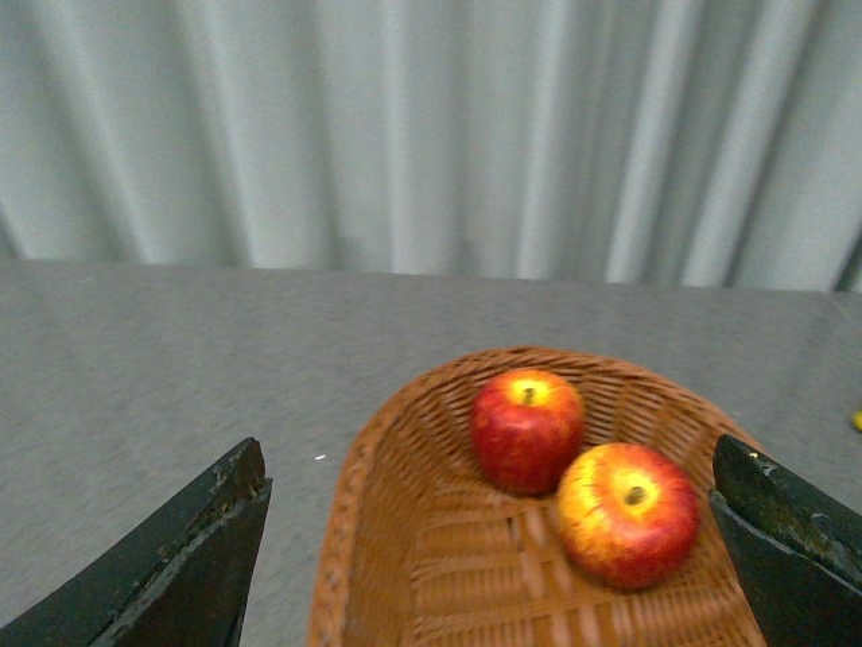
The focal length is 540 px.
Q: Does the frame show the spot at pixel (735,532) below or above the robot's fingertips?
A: below
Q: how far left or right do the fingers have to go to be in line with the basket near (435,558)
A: 0.2 inches left
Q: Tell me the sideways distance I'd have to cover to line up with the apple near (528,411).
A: 1.9 inches right
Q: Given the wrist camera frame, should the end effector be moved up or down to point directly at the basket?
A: down
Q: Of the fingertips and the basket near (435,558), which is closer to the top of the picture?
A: the fingertips
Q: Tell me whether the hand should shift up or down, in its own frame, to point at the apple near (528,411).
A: down
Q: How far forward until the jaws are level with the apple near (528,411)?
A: approx. 6.6 inches
